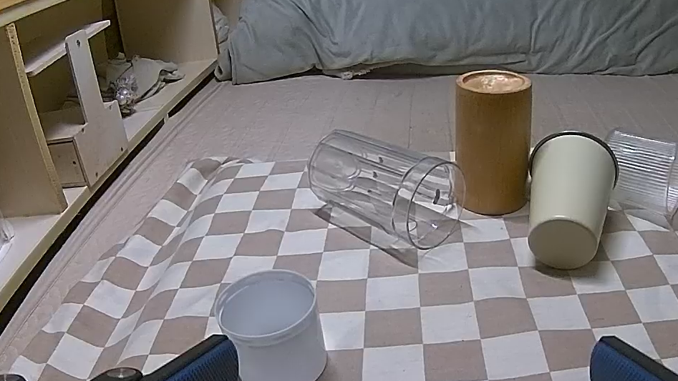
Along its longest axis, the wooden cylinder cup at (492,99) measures 133 millimetres.
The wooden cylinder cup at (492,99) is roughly 66 millimetres across.
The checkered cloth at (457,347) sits 349 millimetres from the camera.
